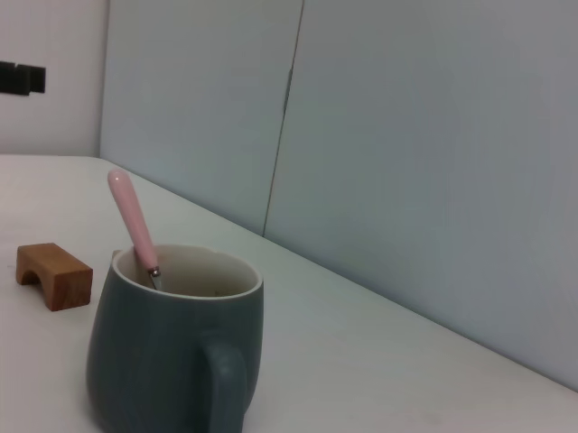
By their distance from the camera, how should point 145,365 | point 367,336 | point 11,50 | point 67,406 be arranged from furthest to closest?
1. point 11,50
2. point 367,336
3. point 67,406
4. point 145,365

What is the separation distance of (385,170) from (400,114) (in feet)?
0.190

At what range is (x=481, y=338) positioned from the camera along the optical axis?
49.5 centimetres

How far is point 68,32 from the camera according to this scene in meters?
0.842

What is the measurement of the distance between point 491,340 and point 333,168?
23.6 centimetres

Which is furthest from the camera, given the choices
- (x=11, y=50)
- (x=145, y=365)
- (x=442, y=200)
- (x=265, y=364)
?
(x=11, y=50)

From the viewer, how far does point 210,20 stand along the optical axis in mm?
713

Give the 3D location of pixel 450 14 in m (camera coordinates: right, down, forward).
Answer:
(0.138, -0.181, 0.492)

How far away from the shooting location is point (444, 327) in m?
0.518

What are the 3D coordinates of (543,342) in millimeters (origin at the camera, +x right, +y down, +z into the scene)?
(206, 104, 459)

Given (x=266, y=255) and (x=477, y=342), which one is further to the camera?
(x=266, y=255)

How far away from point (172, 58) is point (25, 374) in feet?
1.824

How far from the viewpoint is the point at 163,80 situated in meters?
0.796

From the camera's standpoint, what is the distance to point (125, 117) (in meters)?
0.873

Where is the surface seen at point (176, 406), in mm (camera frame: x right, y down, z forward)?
(-56, 89, 259)

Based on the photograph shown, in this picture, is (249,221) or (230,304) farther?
(249,221)

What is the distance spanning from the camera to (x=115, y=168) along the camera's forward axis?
2.876 ft

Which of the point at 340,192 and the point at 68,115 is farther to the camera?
the point at 68,115

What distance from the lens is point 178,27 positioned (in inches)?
29.90

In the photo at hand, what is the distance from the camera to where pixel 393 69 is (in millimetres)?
536

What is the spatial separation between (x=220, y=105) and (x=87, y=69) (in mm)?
300

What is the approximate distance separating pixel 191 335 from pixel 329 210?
0.366 meters

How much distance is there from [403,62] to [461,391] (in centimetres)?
30.4
